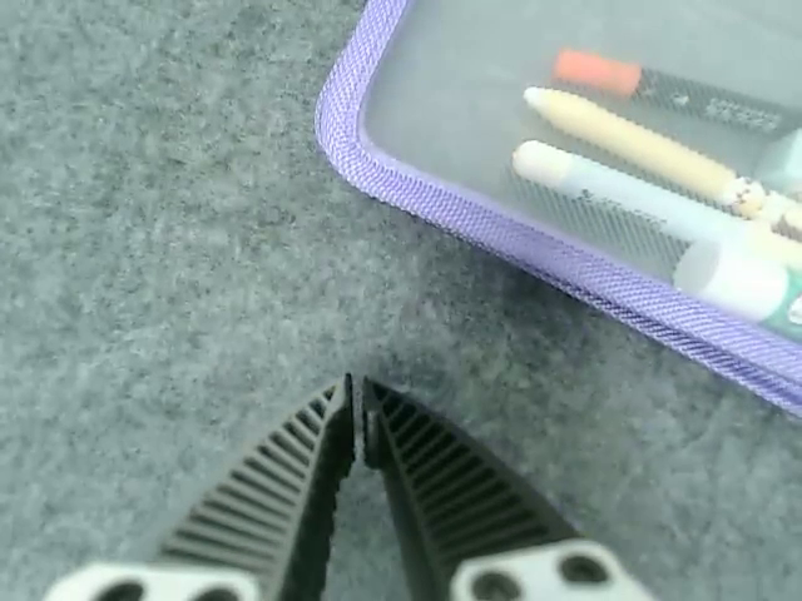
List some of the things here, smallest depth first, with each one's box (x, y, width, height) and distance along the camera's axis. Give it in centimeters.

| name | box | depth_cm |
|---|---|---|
| light blue pen | [513, 140, 289, 129] | 17.2 |
| clear purple-trimmed pencil case | [316, 0, 486, 416] | 17.4 |
| black and orange pen | [553, 49, 249, 87] | 19.3 |

